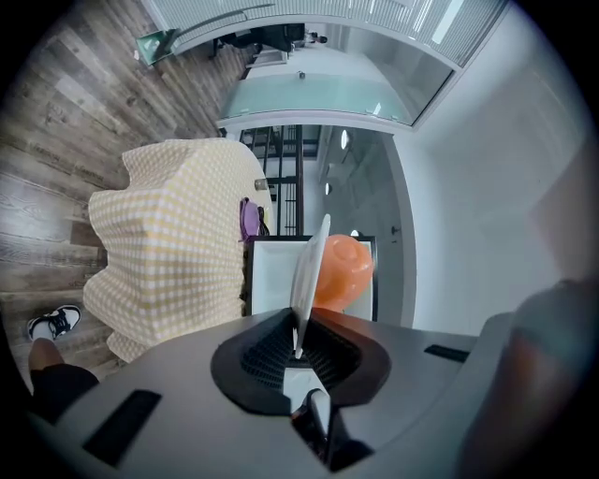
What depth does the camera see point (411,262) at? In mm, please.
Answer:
approx. 1203 millimeters
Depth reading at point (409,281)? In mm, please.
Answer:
approx. 1207 millimeters
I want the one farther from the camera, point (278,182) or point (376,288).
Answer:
point (278,182)
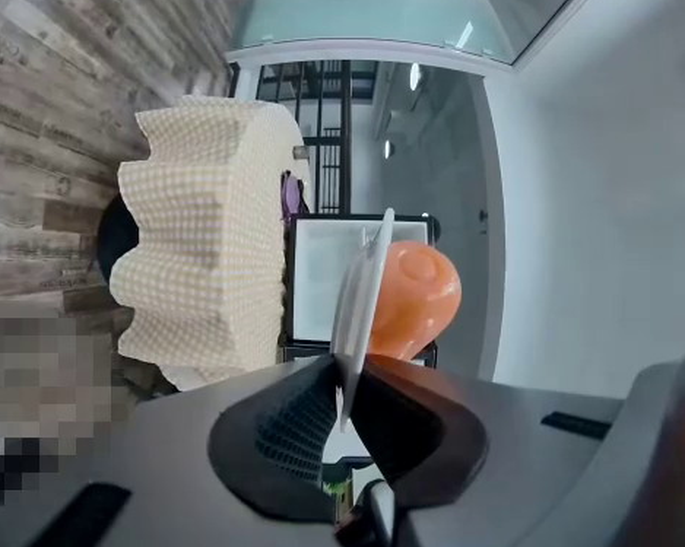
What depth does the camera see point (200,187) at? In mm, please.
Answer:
approx. 314 millimeters
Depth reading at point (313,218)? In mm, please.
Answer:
approx. 648 millimeters
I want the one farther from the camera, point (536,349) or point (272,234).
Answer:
point (536,349)
